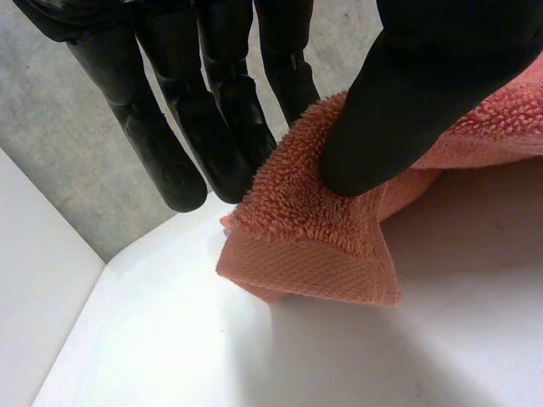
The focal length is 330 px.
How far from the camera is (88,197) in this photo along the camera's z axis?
628 millimetres

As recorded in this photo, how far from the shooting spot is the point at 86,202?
0.629 m

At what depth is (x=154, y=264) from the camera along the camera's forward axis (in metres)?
0.481

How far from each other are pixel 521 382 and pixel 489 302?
41 millimetres

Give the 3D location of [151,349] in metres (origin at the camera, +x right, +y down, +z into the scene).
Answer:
(-0.106, 0.126, 0.289)

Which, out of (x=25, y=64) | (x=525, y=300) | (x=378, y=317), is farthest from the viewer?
(x=25, y=64)

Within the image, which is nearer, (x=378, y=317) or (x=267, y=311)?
(x=378, y=317)

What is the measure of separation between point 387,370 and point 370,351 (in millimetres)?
15

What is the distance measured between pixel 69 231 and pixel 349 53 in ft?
2.103

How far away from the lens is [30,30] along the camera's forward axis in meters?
0.539

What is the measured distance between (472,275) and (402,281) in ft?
0.123

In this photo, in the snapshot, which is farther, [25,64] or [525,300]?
[25,64]

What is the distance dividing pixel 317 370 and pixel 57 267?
1.577 ft

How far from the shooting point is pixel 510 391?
0.405 ft

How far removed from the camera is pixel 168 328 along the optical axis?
11.95 inches

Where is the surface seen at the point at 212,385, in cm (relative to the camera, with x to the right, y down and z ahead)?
(-3.8, 11.4, 21.1)

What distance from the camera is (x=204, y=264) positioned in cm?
38.0

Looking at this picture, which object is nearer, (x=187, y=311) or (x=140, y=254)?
(x=187, y=311)

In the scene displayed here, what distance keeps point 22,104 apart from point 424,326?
0.683m

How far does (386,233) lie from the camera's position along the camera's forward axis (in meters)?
0.247

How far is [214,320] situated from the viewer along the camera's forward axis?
27.2 cm

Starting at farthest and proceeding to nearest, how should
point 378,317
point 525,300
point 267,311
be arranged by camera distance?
point 267,311 > point 378,317 > point 525,300

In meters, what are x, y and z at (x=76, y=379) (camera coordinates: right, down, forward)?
(-0.190, 0.169, 0.321)
